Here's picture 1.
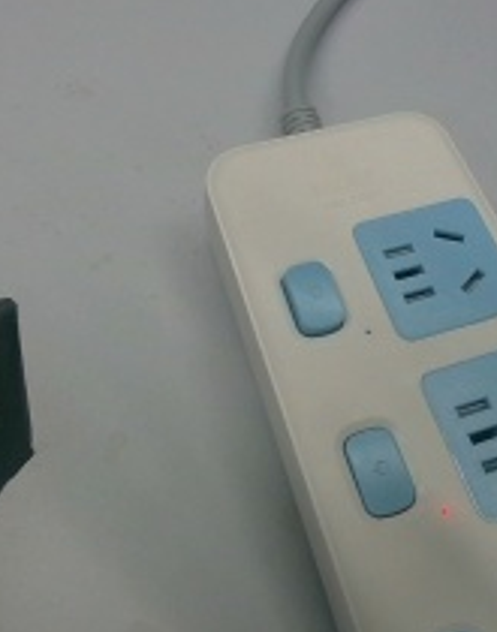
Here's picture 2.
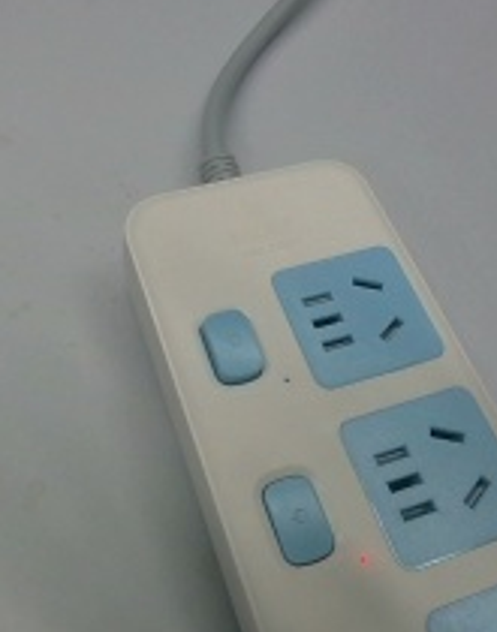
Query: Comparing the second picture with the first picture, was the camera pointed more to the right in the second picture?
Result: yes
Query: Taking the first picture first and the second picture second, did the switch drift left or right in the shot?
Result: left
